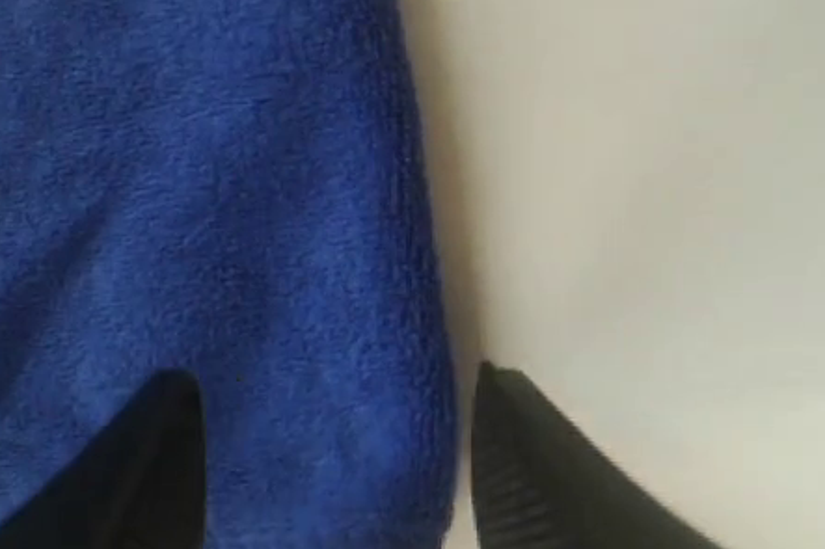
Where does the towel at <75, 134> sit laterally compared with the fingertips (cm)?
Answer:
left 4.5 centimetres
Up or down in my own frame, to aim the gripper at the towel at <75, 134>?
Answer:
up
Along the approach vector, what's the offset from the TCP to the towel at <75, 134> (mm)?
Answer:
53 millimetres
